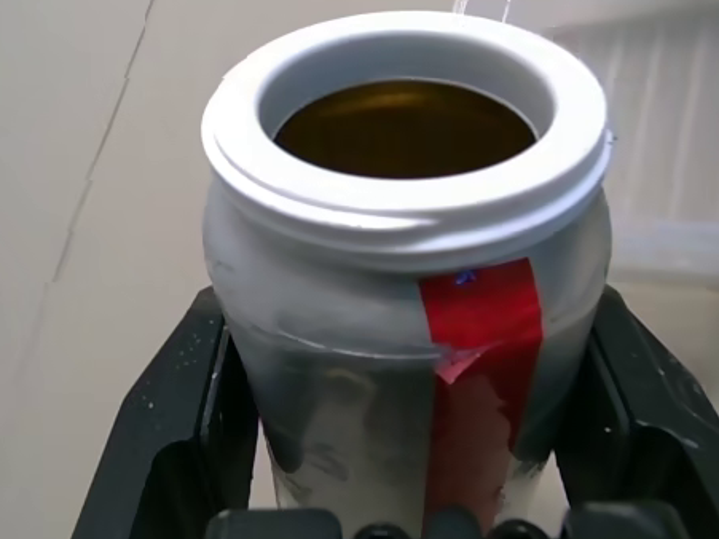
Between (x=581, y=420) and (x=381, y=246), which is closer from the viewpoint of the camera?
(x=381, y=246)

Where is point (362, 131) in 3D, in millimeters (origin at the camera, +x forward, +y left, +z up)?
(95, -1, 21)

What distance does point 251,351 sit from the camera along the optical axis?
0.263 ft

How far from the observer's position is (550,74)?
79 millimetres

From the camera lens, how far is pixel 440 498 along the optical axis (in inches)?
3.45

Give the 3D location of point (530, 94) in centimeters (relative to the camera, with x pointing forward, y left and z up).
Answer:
(8.3, -2.3, 2.3)

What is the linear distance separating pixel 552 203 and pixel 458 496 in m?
0.045

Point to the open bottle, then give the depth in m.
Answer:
[365, 338], 0.068 m

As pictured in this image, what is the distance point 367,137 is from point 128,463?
2.20 inches

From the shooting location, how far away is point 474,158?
0.309 feet

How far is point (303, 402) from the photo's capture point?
0.079m

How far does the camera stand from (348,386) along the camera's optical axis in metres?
0.073

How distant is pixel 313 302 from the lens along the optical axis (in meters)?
0.069

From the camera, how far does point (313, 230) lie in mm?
64

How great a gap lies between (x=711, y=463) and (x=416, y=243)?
43 millimetres
